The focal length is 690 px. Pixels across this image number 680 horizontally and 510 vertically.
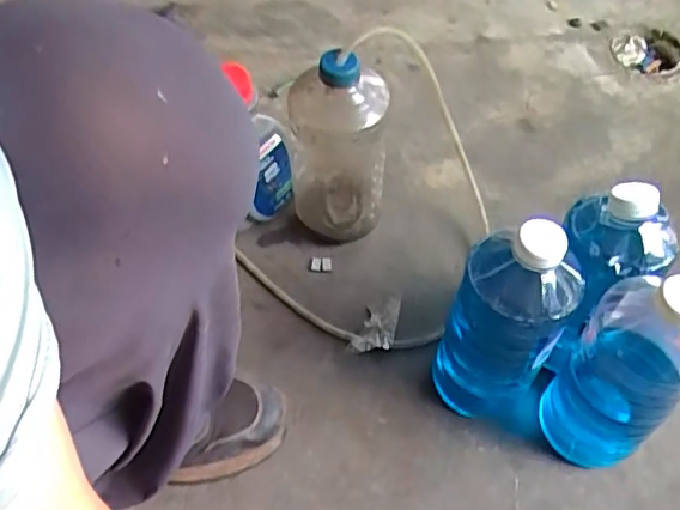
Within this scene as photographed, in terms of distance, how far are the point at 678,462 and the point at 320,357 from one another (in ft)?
1.201

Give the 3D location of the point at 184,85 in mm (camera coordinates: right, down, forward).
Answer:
(-62, -68, 273)

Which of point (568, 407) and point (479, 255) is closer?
point (479, 255)

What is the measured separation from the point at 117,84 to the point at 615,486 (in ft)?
1.972

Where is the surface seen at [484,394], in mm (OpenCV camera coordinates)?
(135, 130, 640)

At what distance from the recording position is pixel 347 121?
64.1 centimetres

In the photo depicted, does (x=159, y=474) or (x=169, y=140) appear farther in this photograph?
(x=159, y=474)

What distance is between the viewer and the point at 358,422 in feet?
2.243

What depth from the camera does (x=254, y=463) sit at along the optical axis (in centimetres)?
66.9

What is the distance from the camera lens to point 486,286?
0.571 metres

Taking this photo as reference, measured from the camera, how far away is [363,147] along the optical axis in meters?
0.639

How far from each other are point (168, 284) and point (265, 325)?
0.453m

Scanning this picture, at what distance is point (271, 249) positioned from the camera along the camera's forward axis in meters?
0.802

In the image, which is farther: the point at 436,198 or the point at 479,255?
the point at 436,198

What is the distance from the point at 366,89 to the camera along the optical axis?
25.28 inches

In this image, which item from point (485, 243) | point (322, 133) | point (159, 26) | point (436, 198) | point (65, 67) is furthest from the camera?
point (436, 198)

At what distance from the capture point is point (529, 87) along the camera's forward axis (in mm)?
886

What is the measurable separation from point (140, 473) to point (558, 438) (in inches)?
15.43

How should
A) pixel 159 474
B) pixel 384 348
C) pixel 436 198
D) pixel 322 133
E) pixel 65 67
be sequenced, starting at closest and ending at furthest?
pixel 65 67 → pixel 159 474 → pixel 322 133 → pixel 384 348 → pixel 436 198

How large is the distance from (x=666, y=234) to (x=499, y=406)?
0.719ft

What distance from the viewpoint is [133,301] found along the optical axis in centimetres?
31.4

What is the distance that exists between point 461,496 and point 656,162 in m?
0.496

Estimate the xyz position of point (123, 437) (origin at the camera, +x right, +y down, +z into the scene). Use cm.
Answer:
(-14.0, 11.8, 44.2)
